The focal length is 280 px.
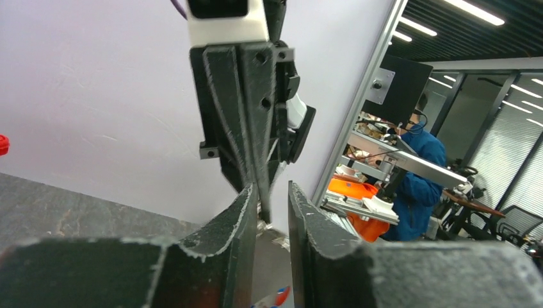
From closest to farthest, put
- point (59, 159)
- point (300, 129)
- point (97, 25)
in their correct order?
1. point (300, 129)
2. point (97, 25)
3. point (59, 159)

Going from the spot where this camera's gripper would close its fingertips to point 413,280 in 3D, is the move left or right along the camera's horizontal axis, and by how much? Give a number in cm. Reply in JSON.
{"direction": "right", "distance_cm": 1.7}

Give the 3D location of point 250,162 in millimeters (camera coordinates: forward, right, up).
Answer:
(187, -17, -5)

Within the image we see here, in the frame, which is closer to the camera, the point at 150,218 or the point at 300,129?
the point at 300,129

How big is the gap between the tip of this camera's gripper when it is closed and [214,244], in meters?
0.079

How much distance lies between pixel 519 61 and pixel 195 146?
193.84 inches

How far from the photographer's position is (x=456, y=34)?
12.663 ft

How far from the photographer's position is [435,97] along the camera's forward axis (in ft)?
16.047

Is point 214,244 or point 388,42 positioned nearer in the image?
point 214,244

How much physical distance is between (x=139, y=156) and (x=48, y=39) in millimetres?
376

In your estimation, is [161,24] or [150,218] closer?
[161,24]

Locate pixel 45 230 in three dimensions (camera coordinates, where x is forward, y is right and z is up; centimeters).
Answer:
(61.7, -52.0, -17.0)

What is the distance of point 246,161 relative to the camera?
18.5 centimetres

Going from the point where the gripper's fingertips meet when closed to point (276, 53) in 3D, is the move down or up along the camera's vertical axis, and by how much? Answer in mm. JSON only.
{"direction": "up", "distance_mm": 96}

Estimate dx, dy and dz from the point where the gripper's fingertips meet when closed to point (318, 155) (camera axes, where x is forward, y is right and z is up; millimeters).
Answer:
(720, 135, 16)

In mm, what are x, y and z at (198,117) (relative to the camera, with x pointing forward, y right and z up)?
(808, -225, 109)

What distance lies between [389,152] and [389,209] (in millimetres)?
638

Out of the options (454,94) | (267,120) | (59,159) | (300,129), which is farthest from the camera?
(454,94)

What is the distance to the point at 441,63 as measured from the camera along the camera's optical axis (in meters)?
4.966

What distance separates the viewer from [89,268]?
3.1 centimetres

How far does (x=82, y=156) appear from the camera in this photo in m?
0.807

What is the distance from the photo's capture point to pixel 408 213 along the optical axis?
4.945 feet

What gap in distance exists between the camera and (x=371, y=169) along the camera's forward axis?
0.978m

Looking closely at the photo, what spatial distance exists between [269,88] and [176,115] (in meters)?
0.670

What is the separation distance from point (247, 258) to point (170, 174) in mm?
794

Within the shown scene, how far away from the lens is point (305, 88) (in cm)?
80.5

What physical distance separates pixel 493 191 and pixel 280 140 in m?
4.795
